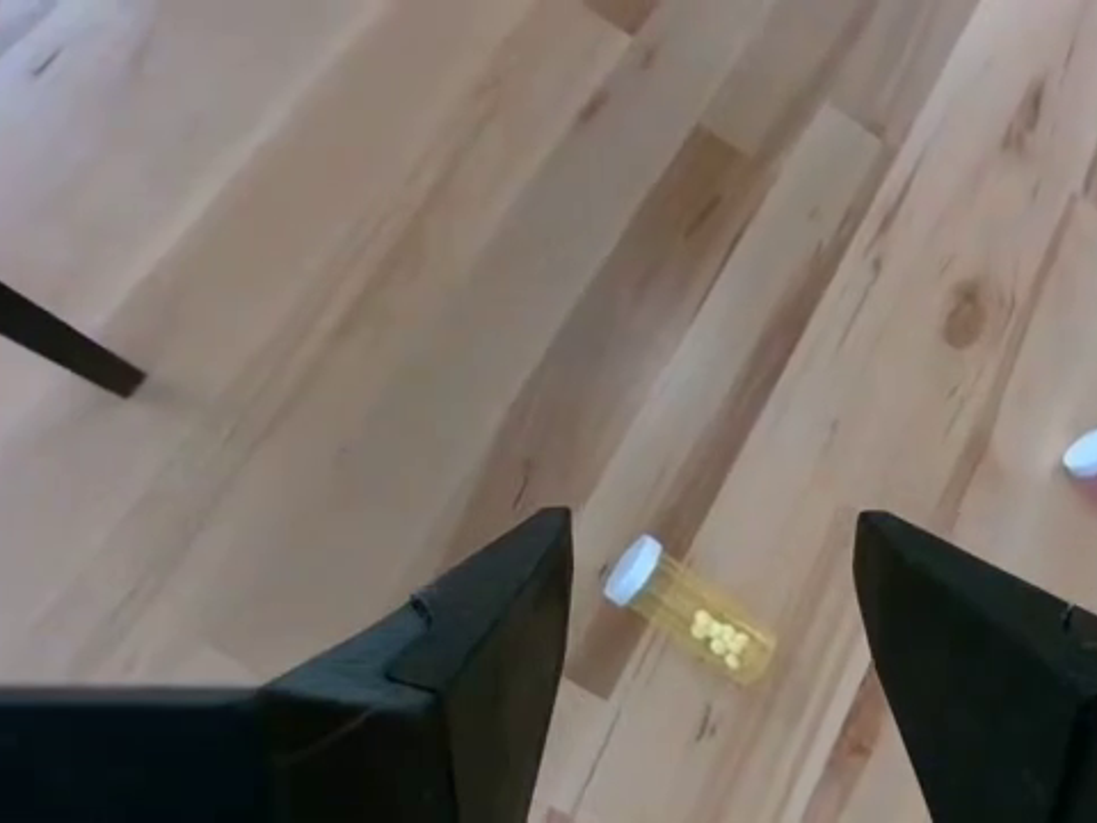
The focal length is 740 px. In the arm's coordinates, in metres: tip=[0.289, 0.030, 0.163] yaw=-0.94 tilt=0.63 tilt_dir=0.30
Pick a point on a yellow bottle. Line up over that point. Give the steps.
Yellow bottle: at (652, 584)
Spot straight below the gripper: (579, 578)
Error right in the image ≈ 0.028 m
Error up in the image ≈ -0.002 m
Image right, in the arm's axes = (cos(yaw), sin(yaw)) = (cos(-0.94), sin(-0.94)) = (0.590, -0.808)
Image up, in the arm's axes = (-sin(yaw), cos(yaw)) = (0.808, 0.590)
Move = error right × image right + error up × image up = 0.028 × (0.590, -0.808) + (-0.002) × (0.808, 0.590) = (0.015, -0.024) m
Goal = tip + move = (0.289, 0.030) + (0.015, -0.024) = (0.304, 0.006) m
Distance to move = √(0.015² + (-0.024)²) = 0.028 m
Already lined up (within 0.02 m)? 0.028 ≥ 0.02, so no
